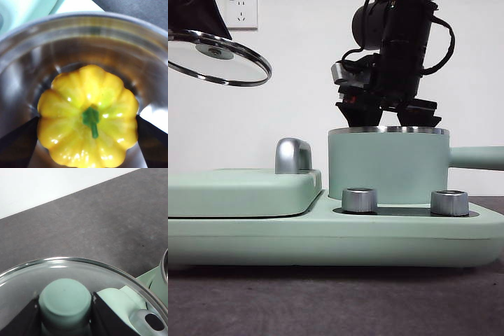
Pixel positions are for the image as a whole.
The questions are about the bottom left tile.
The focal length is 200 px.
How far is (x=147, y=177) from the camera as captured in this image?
721 millimetres

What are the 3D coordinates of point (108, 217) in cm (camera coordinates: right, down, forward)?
(7.0, -9.8, 58.4)

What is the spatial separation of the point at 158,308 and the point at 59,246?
37.5cm

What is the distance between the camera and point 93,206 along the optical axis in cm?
61.7

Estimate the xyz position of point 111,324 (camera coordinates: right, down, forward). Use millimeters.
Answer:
(11, 30, 85)

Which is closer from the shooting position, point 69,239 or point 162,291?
point 162,291

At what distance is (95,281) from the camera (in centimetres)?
17.6

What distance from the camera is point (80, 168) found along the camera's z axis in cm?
61.8

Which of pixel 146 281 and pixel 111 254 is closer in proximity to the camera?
pixel 146 281

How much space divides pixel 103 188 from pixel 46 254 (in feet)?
1.07

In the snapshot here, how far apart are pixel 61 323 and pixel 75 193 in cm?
60.2

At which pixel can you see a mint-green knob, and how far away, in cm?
[64,302], 10.5 cm

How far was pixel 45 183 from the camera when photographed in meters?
0.58

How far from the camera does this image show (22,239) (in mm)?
523

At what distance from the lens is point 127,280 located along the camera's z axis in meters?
0.17

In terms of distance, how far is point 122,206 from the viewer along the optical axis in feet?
2.02

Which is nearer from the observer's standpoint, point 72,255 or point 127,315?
point 127,315

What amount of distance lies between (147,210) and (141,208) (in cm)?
1.7
